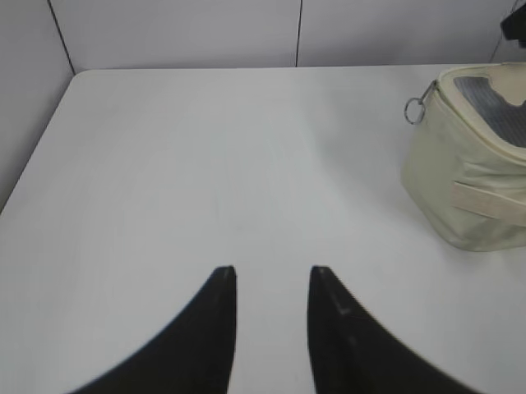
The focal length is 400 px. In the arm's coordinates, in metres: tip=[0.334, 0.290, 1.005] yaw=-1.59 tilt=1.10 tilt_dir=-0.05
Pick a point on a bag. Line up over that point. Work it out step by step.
Bag: pixel (468, 157)
Where the gripper would land: below the picture
Offset right in the picture ≈ 0.192 m
Offset up in the picture ≈ 0.217 m
Picture right, in the arm's axes = (cos(yaw), sin(yaw)) = (cos(-1.59), sin(-1.59)) = (-0.019, -1.000)
Picture up, in the arm's axes = (-sin(yaw), cos(yaw)) = (1.000, -0.019)
Move = offset right × picture right + offset up × picture up = 0.192 × (-0.019, -1.000) + 0.217 × (1.000, -0.019) = (0.213, -0.196) m
Goal = tip + move = (0.334, 0.290) + (0.213, -0.196) = (0.547, 0.094) m
Length of the move = √(0.213² + (-0.196)²) = 0.289 m
Lined up before moving (within 0.02 m)? 0.289 ≥ 0.02, so no
